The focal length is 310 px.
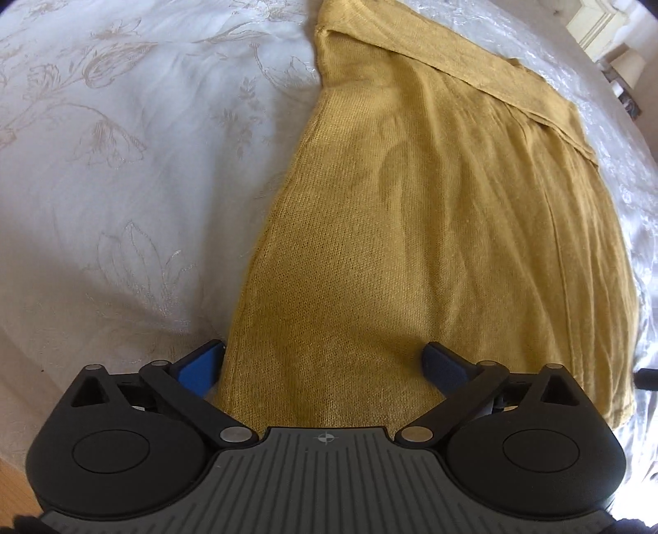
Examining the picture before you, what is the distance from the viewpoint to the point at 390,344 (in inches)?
4.72

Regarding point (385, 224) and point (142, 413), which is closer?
point (142, 413)

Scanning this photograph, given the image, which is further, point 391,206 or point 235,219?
point 391,206

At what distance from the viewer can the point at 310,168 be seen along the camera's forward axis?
13.8 cm

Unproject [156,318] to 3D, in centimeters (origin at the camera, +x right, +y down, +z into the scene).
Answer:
(-6.4, 1.7, 10.2)

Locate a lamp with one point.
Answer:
[629, 69]

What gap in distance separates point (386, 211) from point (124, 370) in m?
0.133

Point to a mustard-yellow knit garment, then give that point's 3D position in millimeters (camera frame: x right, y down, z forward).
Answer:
[411,229], at (41, -22, 143)

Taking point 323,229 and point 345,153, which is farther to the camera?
point 345,153

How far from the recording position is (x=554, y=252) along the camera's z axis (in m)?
0.168

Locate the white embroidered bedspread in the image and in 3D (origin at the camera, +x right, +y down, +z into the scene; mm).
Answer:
(123, 185), at (-91, -40, 111)

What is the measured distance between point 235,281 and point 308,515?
8.7 cm

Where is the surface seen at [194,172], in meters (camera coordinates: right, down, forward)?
(-0.060, -0.046, 0.124)

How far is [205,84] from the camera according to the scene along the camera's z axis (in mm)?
144

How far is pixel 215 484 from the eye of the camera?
44mm

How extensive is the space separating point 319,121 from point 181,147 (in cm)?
7.3

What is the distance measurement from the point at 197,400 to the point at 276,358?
3.9cm

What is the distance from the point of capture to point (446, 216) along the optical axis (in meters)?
0.153

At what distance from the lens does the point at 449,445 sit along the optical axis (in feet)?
0.178

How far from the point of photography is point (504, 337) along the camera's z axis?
0.138m
